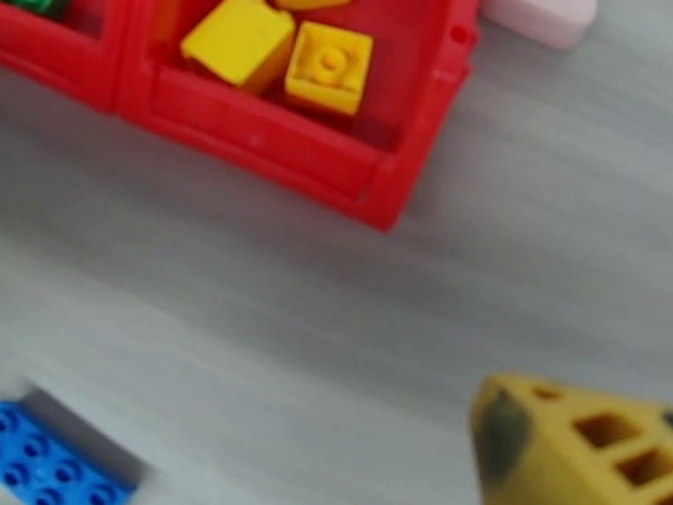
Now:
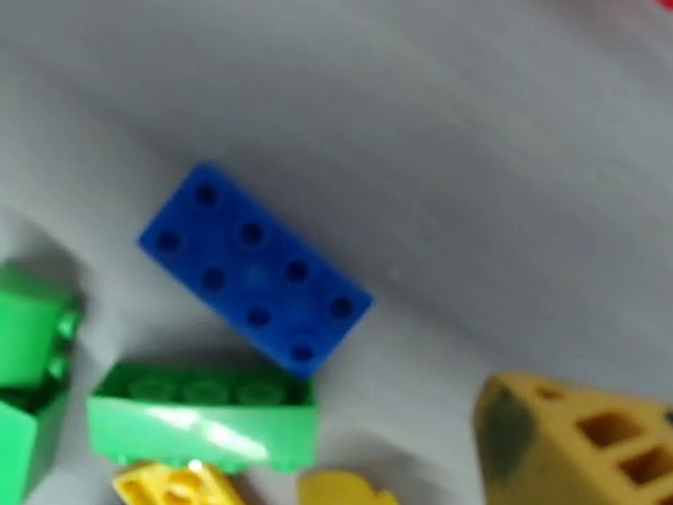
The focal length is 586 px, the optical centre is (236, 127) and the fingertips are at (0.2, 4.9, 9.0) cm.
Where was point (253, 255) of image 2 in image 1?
[36, 465]
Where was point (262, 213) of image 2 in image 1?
[41, 437]
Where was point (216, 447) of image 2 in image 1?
out of view
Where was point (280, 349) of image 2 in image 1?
out of view
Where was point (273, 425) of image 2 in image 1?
out of view
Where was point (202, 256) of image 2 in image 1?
[3, 464]
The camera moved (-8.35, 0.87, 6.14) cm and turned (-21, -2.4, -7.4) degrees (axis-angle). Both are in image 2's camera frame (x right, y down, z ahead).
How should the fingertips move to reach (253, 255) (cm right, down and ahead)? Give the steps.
Same point in image 1: (36, 465)
Lens distortion: too large to triangulate
Depth by eye ≈ 15.7 cm
Right of the camera = (x - centre x) · depth / focal length = (253 - 236) · 15.7 / 586 = 0.5 cm
Down from the camera = (y - centre y) · depth / focal length = (255 - 127) · 15.7 / 586 = 3.4 cm
Offset = (right, down, depth) - fingertips = (0.5, 3.4, 15.7) - (0.2, 4.9, 9.0) = (0.3, -1.5, 6.7) cm
Between the fingers? no
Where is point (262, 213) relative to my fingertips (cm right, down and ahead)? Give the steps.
Same point in image 1: (41, 437)
Lens distortion: too large to triangulate
Depth by eye ≈ 15.8 cm
Right of the camera = (x - centre x) · depth / focal length = (262 - 236) · 15.8 / 586 = 0.7 cm
Down from the camera = (y - centre y) · depth / focal length = (213 - 127) · 15.8 / 586 = 2.3 cm
Offset = (right, down, depth) - fingertips = (0.7, 2.3, 15.8) - (0.2, 4.9, 9.0) = (0.5, -2.6, 6.8) cm
Between the fingers? no
